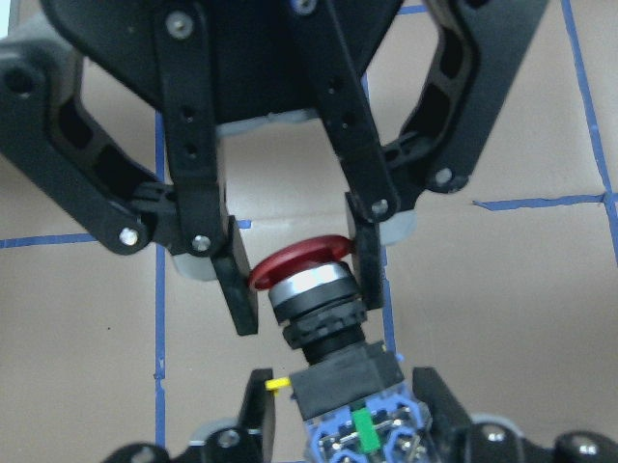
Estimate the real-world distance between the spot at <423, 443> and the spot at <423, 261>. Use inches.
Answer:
About 14.3 in.
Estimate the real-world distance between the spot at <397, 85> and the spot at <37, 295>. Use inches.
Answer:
About 18.3 in.
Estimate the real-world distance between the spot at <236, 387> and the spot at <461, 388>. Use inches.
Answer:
About 8.8 in.
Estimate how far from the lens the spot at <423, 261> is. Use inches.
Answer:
About 18.3 in.
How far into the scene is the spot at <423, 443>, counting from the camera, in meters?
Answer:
About 0.113 m.
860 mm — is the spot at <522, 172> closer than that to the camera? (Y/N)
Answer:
Y.
